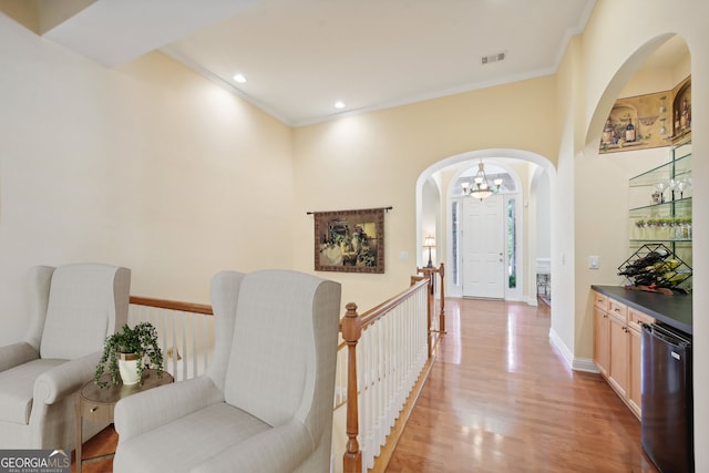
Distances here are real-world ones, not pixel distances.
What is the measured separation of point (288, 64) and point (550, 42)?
283cm

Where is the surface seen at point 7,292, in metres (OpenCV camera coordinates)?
(-2.50, 0.41, 2.17)

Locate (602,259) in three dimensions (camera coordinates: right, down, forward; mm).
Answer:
(2470, 232, 3018)

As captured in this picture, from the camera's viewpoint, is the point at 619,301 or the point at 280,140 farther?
the point at 280,140

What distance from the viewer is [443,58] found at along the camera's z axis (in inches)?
133

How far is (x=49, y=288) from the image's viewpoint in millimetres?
2240

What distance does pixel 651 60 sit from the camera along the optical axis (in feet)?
9.36

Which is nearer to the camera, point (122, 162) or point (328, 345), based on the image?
point (328, 345)

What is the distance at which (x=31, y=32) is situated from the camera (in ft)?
7.59

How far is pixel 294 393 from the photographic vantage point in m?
1.40

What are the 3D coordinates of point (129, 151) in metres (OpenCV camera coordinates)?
(-2.15, -0.81, 2.88)

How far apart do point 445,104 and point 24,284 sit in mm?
4694

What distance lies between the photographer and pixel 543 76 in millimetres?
3654

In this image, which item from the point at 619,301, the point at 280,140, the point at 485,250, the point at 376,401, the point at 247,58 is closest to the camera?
the point at 376,401

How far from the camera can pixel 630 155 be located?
295cm

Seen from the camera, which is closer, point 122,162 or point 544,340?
point 122,162

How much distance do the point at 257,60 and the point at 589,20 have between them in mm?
3324

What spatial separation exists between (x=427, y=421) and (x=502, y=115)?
3.57m

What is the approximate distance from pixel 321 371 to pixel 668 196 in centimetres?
337

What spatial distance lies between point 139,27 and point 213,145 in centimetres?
155

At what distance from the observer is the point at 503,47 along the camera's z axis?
10.5 feet

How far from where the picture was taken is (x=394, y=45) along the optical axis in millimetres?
3158

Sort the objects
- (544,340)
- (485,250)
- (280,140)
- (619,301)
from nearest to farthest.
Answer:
(619,301)
(544,340)
(280,140)
(485,250)
